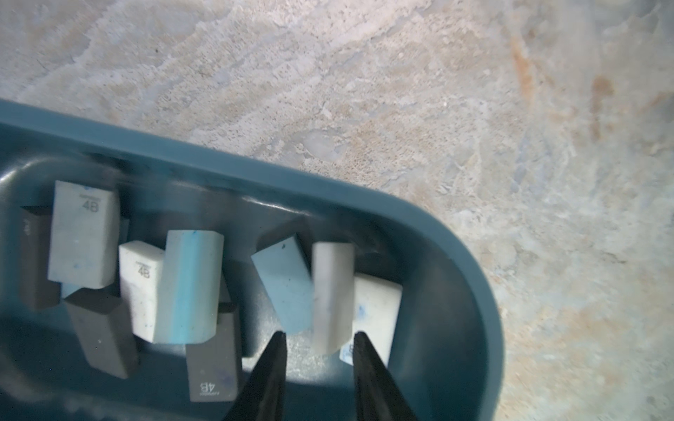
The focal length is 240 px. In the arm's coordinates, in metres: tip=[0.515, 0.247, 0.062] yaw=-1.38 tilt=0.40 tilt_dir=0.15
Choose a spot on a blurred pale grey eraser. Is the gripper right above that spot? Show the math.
Blurred pale grey eraser: pixel (332, 292)
Going straight down, the gripper lands at: (323, 333)
Error right in the picture ≈ 0.004 m
Error up in the picture ≈ 0.016 m
Picture right, in the arm's axes = (cos(yaw), sin(yaw)) = (cos(-1.38), sin(-1.38)) = (0.190, -0.982)
Picture up, in the arm's axes = (-sin(yaw), cos(yaw)) = (0.982, 0.190)
Move = error right * picture right + error up * picture up = 0.004 * (0.190, -0.982) + 0.016 * (0.982, 0.190) = (0.016, -0.001) m
Target = tip + move = (0.515, 0.247) + (0.016, -0.001) = (0.531, 0.246) m
Distance to move = sqrt(0.016^2 + (-0.001)^2) = 0.016 m
Lined up (within 0.02 m)? 0.016 < 0.02, so yes
